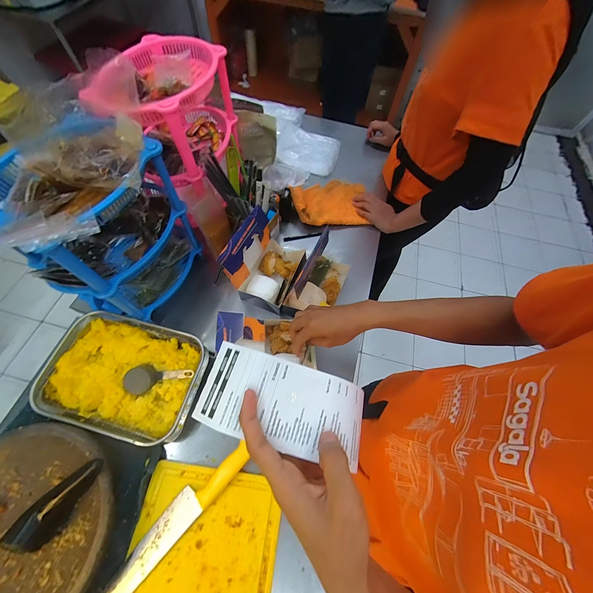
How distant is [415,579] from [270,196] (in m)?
0.720

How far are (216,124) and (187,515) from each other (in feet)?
2.878

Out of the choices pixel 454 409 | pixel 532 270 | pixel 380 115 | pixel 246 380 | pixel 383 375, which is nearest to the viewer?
pixel 246 380

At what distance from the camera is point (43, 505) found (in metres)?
0.398

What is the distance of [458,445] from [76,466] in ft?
1.924

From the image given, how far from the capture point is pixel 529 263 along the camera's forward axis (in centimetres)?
175.6

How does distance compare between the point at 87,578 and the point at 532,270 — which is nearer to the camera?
the point at 87,578

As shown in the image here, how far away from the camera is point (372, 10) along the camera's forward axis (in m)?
1.203

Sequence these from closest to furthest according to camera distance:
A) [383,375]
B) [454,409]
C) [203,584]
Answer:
1. [454,409]
2. [203,584]
3. [383,375]

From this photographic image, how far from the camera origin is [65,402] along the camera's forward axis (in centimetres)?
50.1

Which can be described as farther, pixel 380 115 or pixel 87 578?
pixel 380 115

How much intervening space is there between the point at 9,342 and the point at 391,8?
8.672 ft

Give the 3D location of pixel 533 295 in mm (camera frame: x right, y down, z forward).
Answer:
(311, -1, 339)

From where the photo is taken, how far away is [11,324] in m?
1.346

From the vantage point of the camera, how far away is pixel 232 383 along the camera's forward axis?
251 mm

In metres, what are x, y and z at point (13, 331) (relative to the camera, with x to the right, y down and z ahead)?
(-1.464, 0.182, 1.339)

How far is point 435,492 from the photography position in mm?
274

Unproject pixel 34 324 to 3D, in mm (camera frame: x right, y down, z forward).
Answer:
(-1383, 147, 1366)

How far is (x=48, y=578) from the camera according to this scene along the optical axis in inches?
15.12

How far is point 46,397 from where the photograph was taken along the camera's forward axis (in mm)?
501

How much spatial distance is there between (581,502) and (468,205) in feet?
2.571

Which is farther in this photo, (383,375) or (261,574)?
(383,375)

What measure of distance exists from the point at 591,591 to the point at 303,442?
0.617 feet
